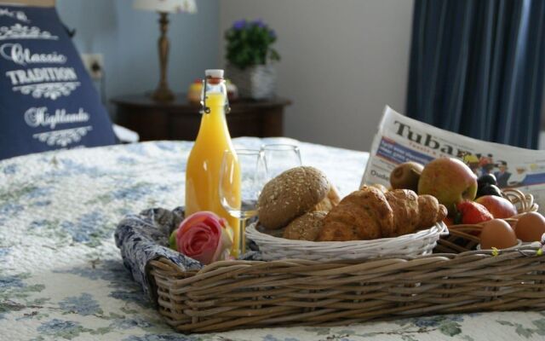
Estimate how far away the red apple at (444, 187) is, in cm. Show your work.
Endpoints: (424, 166), (475, 198)
Real span ≈ 8.3 cm
Span in the image = sqrt((475 - 424)^2 + (198 - 166)^2) = 60 px
Focal length ≈ 720 px
Distance from the camera = focal length * real span / span in the image = 720 * 8.3 / 60 = 99.6 cm
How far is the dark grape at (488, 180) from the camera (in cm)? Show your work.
Endpoints: (477, 180), (496, 178)
Real span ≈ 3.0 cm
Span in the image = sqrt((496 - 477)^2 + (180 - 178)^2) = 19 px
Distance from the camera = focal length * real span / span in the image = 720 * 3.0 / 19 = 113.7 cm
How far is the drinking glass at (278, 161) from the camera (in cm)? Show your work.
Endpoints: (265, 163), (300, 153)
Real span ≈ 5.5 cm
Span in the image = sqrt((300 - 265)^2 + (163 - 153)^2) = 36 px
Distance from the camera = focal length * real span / span in the image = 720 * 5.5 / 36 = 110.0 cm
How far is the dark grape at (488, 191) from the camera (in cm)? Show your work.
Endpoints: (477, 193), (501, 192)
Real span ≈ 3.6 cm
Span in the image = sqrt((501 - 477)^2 + (193 - 192)^2) = 24 px
Distance from the camera = focal length * real span / span in the image = 720 * 3.6 / 24 = 108.0 cm
